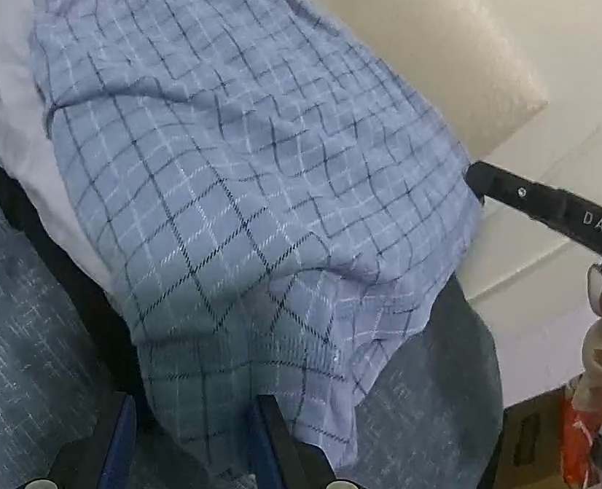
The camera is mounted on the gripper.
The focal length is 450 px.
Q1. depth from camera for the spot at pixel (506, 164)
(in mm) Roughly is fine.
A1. 435mm

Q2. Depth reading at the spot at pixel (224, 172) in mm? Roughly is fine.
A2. 147mm

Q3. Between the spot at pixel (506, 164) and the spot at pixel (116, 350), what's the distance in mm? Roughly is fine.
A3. 407mm

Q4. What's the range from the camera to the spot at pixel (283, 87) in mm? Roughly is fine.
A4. 201mm

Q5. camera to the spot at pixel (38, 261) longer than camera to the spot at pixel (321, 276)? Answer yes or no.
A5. Yes

